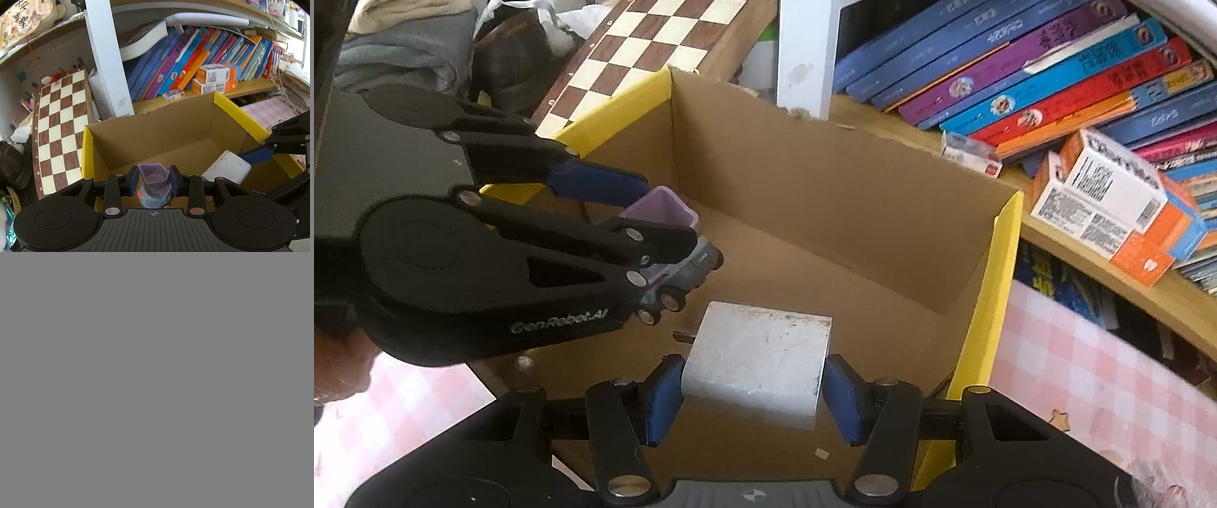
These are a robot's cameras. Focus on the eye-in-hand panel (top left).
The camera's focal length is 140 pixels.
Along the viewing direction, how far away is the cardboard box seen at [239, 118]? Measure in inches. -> 7.8 in
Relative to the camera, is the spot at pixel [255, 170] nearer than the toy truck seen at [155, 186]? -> no
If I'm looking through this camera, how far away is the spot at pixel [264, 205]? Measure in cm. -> 5.2 cm
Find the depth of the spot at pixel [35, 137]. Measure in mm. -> 225 mm
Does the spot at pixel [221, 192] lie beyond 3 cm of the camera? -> yes
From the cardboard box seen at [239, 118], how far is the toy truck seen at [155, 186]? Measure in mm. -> 164 mm
